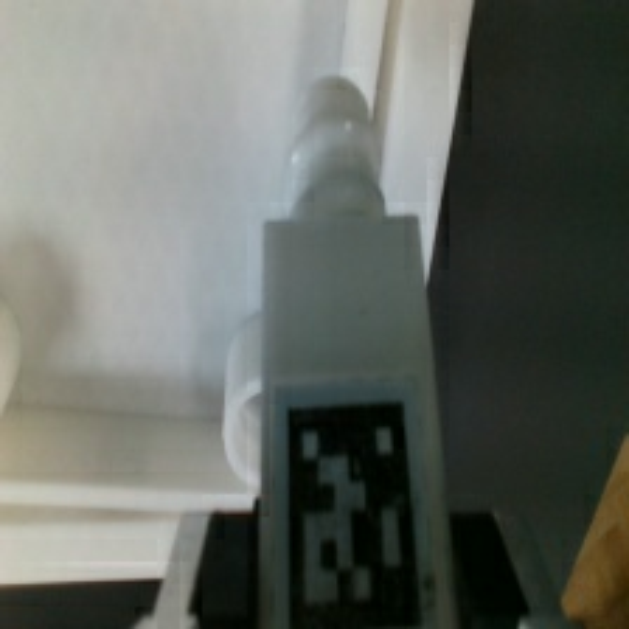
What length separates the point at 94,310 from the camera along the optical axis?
0.18m

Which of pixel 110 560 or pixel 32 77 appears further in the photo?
pixel 110 560

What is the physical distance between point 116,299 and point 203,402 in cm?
4.5

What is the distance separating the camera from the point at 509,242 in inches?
7.72

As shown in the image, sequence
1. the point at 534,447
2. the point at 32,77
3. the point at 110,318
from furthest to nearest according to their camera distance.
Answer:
1. the point at 534,447
2. the point at 110,318
3. the point at 32,77

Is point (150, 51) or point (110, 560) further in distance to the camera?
point (110, 560)

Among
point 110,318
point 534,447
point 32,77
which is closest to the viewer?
point 32,77

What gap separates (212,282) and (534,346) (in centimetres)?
15.4

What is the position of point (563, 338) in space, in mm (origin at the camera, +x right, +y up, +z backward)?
(119, -8, -217)

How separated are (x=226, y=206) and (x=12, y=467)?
0.11 meters

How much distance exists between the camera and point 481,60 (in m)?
0.17

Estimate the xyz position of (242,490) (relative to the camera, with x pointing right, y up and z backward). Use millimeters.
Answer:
(-33, -44, -191)

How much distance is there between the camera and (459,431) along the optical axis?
0.751 ft

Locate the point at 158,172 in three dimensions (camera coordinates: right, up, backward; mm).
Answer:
(-60, 29, -166)

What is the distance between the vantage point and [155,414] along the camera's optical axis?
0.20 meters

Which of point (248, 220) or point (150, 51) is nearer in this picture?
point (150, 51)

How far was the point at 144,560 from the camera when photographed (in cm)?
19.1

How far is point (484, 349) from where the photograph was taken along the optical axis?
8.40 inches

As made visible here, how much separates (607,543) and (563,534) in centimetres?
171.0

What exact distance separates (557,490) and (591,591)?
5.939 feet

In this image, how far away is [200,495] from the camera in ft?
0.61

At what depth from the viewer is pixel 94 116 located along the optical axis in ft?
0.51

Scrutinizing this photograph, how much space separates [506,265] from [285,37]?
114 millimetres
